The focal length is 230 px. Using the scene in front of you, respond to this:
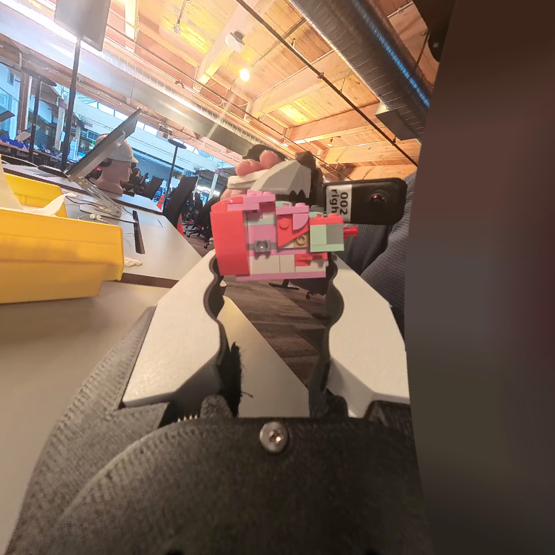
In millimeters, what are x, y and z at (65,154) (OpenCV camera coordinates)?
(-1514, -878, 1665)

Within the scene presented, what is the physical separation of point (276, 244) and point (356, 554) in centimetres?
9.9

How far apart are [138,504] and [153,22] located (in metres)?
6.226

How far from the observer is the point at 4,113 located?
3471mm

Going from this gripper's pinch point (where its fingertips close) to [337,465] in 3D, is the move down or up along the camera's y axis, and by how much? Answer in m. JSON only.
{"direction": "down", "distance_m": 0.052}

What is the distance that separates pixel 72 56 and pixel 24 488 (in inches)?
259.35

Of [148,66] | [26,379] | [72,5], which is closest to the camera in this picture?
[26,379]

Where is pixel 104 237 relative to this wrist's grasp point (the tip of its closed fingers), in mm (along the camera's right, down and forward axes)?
(-207, -33, 125)

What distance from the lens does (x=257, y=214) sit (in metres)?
0.111

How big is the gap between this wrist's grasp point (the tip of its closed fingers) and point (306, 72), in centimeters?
501.2

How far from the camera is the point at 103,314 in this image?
28.3 cm

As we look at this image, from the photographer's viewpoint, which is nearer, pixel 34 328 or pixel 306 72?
pixel 34 328

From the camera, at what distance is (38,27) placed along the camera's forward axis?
3780 mm

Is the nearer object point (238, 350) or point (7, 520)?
point (7, 520)

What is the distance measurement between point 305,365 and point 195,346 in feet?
5.633

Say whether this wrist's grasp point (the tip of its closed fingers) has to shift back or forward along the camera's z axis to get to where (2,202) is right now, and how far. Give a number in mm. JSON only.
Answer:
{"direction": "forward", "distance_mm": 121}

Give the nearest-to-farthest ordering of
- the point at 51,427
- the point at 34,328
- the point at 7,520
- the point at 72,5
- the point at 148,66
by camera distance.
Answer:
the point at 7,520
the point at 51,427
the point at 34,328
the point at 72,5
the point at 148,66

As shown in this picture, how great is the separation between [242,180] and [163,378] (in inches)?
5.92

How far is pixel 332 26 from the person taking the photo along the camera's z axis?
2.016 meters

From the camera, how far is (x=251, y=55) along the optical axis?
397.8 centimetres

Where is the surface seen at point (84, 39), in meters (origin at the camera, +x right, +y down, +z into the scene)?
(-1.319, -1.628, 1.594)

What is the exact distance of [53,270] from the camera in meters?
0.257

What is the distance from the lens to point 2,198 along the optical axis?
275mm

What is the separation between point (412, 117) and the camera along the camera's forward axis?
9.410 feet

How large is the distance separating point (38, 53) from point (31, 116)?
1.110 metres

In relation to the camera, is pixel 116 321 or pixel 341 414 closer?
pixel 341 414

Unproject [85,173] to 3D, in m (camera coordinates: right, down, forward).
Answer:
(-0.662, -0.359, 0.802)
